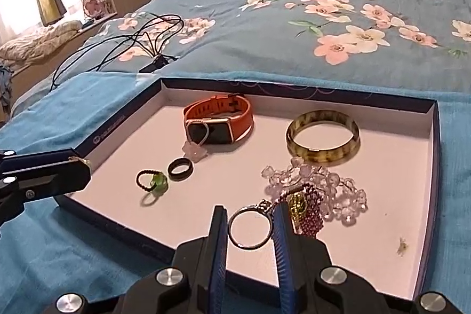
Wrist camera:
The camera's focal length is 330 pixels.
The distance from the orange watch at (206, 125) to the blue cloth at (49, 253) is 0.177 m.
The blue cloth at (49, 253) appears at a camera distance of 0.222 m.
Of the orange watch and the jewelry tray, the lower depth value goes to the jewelry tray.
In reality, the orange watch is 0.063 m wide.
